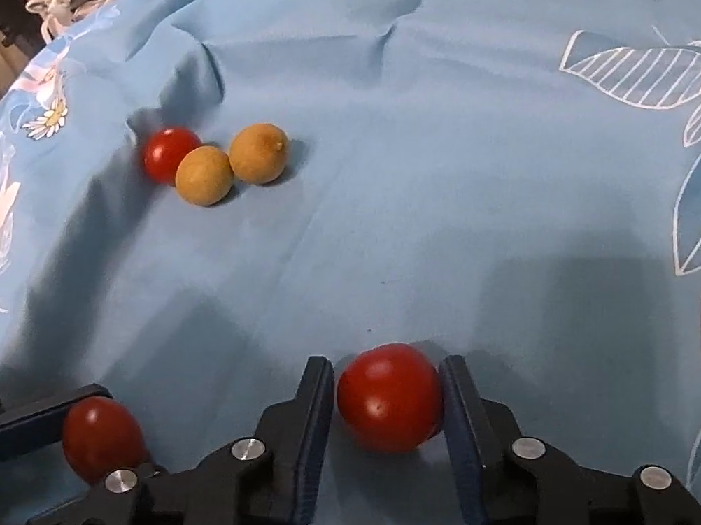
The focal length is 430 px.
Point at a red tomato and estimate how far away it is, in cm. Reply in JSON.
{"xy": [387, 394], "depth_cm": 10.5}
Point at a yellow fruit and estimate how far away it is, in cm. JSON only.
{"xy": [259, 148], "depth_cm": 17.0}
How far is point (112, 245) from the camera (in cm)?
16.9
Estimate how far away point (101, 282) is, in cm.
16.3
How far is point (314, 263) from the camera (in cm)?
15.8
